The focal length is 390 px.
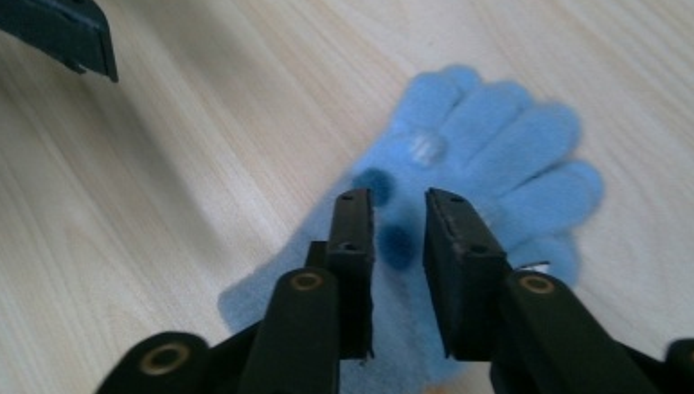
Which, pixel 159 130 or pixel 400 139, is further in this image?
pixel 159 130

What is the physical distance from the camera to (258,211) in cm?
16.1

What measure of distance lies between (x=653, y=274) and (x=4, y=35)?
0.307 metres

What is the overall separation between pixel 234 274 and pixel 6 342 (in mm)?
105

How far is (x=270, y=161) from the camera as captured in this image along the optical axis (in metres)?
0.164

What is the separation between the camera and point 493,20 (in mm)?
157

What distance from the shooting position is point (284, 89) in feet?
0.552

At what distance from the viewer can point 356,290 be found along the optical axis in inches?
2.99

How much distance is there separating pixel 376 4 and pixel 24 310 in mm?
201

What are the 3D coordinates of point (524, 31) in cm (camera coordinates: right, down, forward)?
(7.2, -6.7, 15.4)

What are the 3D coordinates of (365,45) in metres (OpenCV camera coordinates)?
(0.008, -0.064, 0.165)

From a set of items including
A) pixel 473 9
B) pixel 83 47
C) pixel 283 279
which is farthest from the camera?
pixel 473 9

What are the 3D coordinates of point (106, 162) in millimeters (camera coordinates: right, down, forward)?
(-107, -15, 177)

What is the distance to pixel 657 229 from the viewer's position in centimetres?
13.5

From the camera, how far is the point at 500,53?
0.155 metres

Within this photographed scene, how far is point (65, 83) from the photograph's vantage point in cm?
18.8

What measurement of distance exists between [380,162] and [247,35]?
8.8 cm

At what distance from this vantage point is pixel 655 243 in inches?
5.28

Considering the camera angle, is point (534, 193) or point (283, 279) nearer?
point (283, 279)

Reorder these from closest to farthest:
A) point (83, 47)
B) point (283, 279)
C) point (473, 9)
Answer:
point (283, 279) → point (83, 47) → point (473, 9)

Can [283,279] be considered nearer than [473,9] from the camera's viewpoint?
Yes

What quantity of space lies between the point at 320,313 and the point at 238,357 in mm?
16
